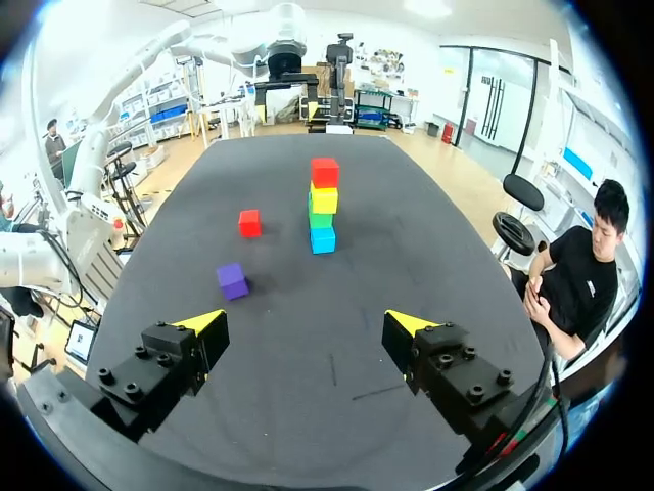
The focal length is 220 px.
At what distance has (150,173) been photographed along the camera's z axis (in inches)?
93.82

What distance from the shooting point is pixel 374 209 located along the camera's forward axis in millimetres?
392

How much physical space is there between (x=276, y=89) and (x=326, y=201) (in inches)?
12.33

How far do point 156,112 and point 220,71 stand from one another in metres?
1.676

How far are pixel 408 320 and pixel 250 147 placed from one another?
2.242ft

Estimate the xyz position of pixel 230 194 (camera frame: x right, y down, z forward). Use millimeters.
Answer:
(-174, -91, 423)

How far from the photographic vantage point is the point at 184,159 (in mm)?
2612

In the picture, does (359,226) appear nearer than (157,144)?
Yes

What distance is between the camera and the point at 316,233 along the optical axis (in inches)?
11.71

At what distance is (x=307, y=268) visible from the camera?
0.290m

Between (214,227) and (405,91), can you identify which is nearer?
(214,227)

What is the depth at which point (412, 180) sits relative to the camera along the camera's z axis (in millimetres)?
492

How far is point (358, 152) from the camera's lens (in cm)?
60.5

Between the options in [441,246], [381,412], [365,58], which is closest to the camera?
[381,412]

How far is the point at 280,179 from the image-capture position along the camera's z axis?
471mm

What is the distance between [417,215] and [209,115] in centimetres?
426.1

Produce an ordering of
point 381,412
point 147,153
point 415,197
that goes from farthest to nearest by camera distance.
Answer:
point 147,153, point 415,197, point 381,412

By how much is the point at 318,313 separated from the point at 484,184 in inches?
128.67

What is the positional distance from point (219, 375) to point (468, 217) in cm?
223.5

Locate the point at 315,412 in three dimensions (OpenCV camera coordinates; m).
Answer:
(0.001, 0.166, 0.157)

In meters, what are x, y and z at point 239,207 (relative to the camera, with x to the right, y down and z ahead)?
(-0.140, -0.059, 0.391)

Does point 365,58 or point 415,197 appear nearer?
point 415,197

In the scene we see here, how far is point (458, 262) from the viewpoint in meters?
0.296
